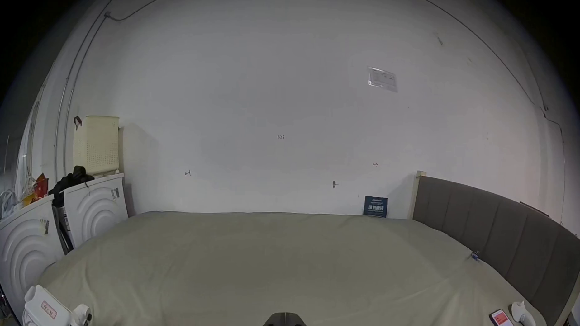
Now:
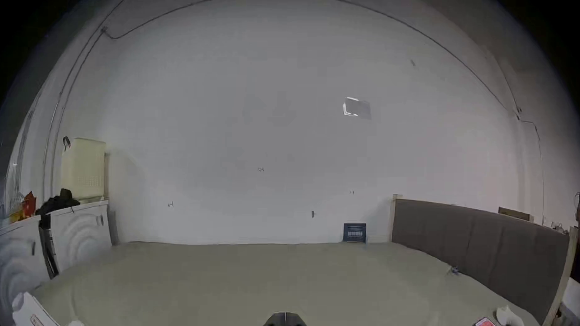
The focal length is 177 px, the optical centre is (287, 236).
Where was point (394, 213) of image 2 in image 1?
[417, 190]
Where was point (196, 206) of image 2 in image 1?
[213, 175]
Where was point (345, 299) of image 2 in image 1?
[365, 273]
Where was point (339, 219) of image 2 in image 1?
[361, 192]
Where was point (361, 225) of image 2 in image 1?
[382, 199]
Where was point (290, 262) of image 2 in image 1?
[308, 232]
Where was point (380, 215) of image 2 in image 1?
[402, 191]
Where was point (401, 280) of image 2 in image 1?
[422, 259]
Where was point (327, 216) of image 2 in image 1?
[348, 188]
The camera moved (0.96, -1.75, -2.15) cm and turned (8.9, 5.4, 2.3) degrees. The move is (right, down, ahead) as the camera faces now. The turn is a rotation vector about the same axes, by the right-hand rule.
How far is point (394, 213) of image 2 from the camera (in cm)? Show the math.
Match in image 1: (417, 190)
Lens distortion: too large to triangulate
Depth ≈ 108.5 cm
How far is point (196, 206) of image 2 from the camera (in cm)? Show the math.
Match in image 1: (213, 175)
Lens distortion: too large to triangulate
Depth ≈ 106.3 cm
